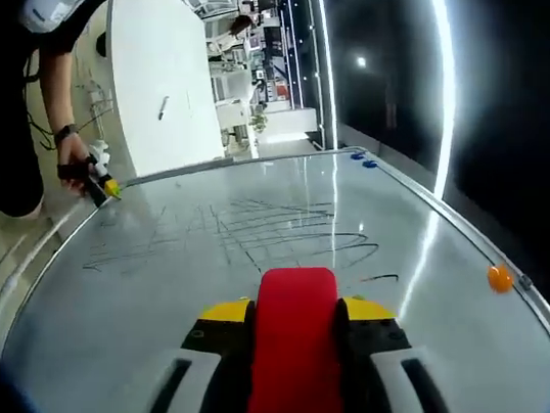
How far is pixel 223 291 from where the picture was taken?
0.157 m

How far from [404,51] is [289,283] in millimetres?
2695

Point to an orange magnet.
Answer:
(500, 277)

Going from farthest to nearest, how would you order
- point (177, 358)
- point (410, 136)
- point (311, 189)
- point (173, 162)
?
point (410, 136) > point (173, 162) > point (311, 189) > point (177, 358)

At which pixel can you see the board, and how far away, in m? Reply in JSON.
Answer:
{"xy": [151, 294], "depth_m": 0.156}

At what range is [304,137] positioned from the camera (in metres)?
5.902

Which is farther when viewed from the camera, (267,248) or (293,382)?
(267,248)

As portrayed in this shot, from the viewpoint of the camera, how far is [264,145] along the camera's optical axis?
5633 millimetres

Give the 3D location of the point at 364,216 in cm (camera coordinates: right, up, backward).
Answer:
(9.8, -1.1, -22.2)

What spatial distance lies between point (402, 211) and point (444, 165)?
5.663ft

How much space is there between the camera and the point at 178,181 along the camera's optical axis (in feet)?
1.316

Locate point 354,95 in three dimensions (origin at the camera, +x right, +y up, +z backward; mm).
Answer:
(1272, 1846, -3039)

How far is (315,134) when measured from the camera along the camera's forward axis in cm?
573.0

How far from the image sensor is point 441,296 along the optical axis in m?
0.113

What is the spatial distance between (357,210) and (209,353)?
0.216m

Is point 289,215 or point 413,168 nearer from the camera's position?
point 289,215

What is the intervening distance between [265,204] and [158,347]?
0.665 feet

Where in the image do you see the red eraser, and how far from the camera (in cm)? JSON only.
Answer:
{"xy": [293, 351], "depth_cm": 8.1}

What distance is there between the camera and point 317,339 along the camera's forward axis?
0.279 feet

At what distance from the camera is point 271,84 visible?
5736 mm
